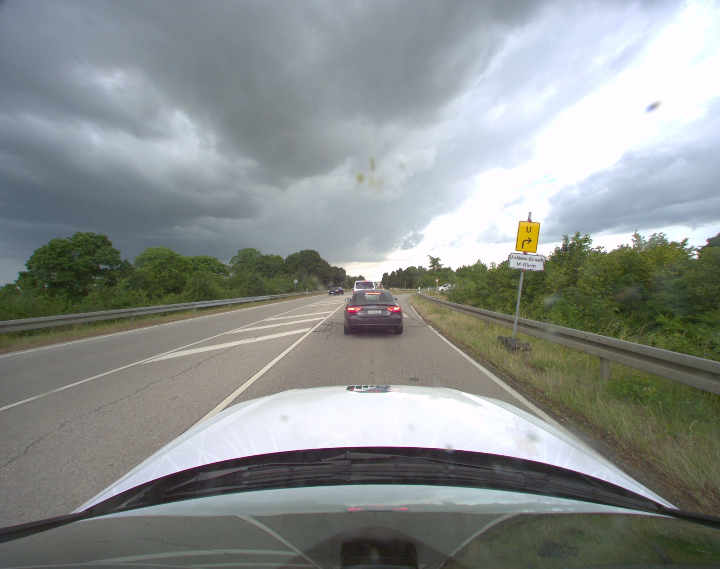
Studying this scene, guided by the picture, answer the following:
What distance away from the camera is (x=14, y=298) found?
10.1 metres

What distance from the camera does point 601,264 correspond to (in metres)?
14.7

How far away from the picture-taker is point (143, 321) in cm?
1138

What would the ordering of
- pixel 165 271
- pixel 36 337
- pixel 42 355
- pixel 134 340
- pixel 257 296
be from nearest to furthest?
pixel 42 355
pixel 134 340
pixel 36 337
pixel 257 296
pixel 165 271

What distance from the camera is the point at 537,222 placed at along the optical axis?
5537 millimetres

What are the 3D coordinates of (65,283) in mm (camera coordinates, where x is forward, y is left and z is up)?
(30259, 33657, -100)

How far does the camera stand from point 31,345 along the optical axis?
7264mm

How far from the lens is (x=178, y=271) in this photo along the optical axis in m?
47.0

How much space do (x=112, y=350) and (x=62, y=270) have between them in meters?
38.9

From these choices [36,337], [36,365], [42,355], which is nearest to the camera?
[36,365]

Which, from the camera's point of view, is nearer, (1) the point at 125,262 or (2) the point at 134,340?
(2) the point at 134,340

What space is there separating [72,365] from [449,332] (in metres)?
8.79

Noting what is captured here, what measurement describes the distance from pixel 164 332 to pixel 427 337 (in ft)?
29.6

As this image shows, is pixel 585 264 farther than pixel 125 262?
No

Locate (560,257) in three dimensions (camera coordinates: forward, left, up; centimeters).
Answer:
(2061, -1495, 190)

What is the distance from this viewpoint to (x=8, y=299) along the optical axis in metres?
10.6

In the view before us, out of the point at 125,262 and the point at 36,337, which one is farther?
the point at 125,262

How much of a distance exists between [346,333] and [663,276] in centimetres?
1531

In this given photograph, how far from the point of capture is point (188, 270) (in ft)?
155

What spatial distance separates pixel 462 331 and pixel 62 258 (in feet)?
154

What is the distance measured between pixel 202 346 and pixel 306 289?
45.9 metres

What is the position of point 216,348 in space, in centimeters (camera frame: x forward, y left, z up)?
(675, 372, -162)

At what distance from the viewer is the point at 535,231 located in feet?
18.1
